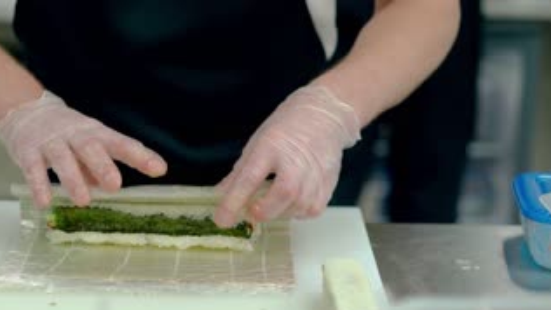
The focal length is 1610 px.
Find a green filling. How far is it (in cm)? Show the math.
Pixel: (138, 223)
Edge pixels: (49, 216), (251, 232)
Size in the image = sqrt((251 - 49)^2 + (232 - 216)^2) = 203 px
Actual size ≈ 18.9 cm
Distance from the camera = focal length * actual size / size in the image = 1610 * 18.9 / 203 = 149.9 cm
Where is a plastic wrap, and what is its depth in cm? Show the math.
Pixel: (143, 260)
Edge pixels: (7, 253), (290, 260)
Size in the image = sqrt((290 - 7)^2 + (260 - 253)^2) = 283 px
Actual size ≈ 25.8 cm
Distance from the camera = focal length * actual size / size in the image = 1610 * 25.8 / 283 = 146.8 cm
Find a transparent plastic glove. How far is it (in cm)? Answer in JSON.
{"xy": [70, 150], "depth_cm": 145.5}
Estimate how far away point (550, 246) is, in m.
1.460
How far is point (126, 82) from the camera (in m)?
1.673
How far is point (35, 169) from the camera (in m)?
1.458
